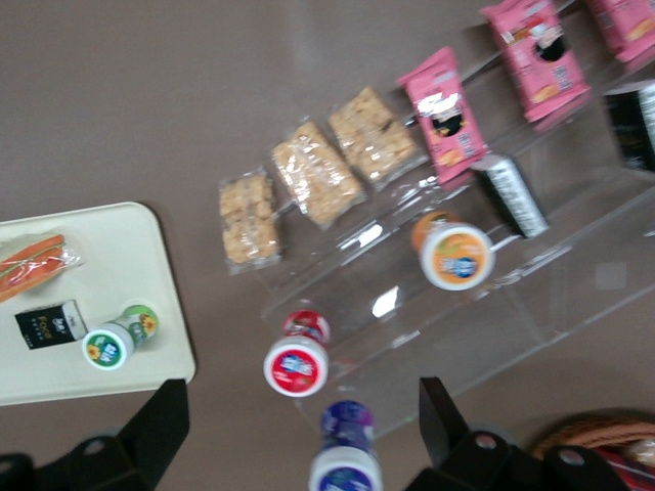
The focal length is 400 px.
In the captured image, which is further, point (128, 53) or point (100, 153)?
point (100, 153)

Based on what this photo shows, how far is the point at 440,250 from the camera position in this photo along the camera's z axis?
0.318 m

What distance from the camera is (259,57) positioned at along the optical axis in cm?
45.3

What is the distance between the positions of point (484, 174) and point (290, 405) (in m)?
0.412

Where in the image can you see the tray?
[113, 266]

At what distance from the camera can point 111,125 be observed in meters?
0.484

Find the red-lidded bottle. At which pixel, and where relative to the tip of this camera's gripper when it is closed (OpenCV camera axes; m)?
(297,366), offset (-0.021, 0.055, 0.197)

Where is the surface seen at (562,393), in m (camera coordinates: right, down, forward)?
(0.310, 0.199, 0.527)

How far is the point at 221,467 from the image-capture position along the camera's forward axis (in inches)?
23.37

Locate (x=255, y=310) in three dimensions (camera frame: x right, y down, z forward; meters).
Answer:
(-0.103, 0.086, 0.530)

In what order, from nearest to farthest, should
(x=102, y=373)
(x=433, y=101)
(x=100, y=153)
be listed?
1. (x=433, y=101)
2. (x=100, y=153)
3. (x=102, y=373)

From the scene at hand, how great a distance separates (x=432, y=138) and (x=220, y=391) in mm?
443

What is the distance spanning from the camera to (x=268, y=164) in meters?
0.480

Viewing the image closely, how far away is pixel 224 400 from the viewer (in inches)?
22.27

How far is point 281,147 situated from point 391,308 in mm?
243

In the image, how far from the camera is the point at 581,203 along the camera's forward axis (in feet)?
1.494

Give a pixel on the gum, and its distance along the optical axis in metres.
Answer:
(117, 339), 0.460 metres

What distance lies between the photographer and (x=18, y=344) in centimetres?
56.7

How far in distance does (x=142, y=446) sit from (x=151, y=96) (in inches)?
18.31

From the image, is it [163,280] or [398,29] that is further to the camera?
[163,280]
